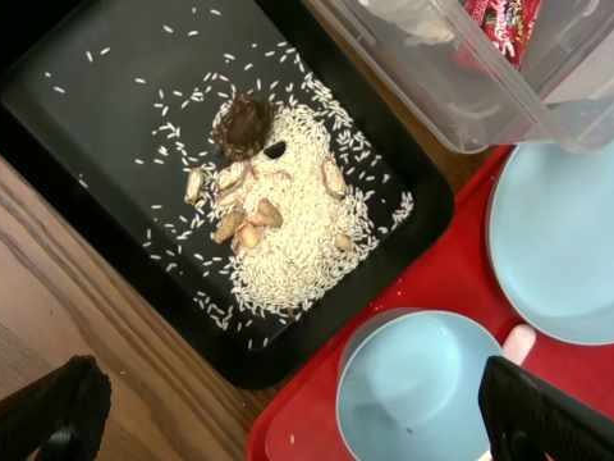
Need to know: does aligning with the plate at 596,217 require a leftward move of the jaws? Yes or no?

no

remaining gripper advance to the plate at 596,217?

219 mm from the fingertips.

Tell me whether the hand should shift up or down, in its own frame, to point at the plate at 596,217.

The gripper should go down.

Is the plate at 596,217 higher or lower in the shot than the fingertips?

The plate at 596,217 is higher in the shot.

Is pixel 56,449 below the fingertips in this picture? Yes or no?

Yes.

